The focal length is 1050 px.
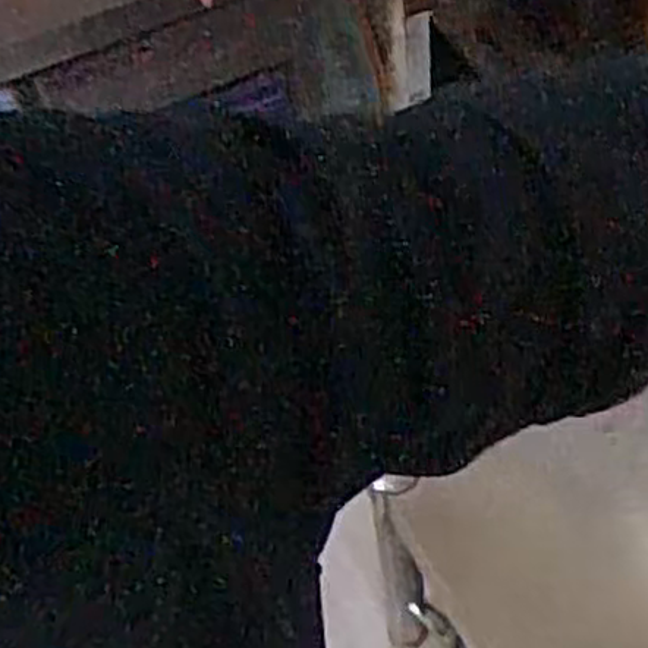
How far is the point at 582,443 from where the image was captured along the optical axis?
3.172ft

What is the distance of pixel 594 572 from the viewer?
40.25 inches

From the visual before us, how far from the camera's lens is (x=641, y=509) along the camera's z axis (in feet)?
3.217

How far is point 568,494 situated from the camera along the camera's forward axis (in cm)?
99.9

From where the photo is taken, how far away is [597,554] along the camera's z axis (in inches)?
40.06

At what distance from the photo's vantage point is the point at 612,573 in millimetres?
1015

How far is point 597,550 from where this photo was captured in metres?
1.016

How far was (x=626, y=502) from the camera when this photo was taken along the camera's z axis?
98.4 cm
